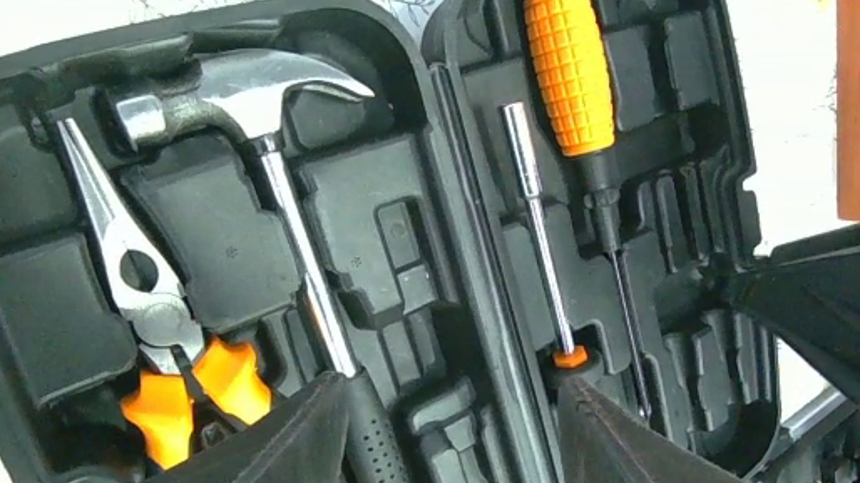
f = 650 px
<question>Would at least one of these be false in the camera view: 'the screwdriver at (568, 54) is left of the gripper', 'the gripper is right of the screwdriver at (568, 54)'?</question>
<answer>Yes</answer>
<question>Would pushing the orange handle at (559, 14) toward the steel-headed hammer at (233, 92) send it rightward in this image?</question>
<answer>No</answer>
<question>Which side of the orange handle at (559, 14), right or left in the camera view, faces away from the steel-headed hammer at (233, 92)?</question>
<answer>Right</answer>
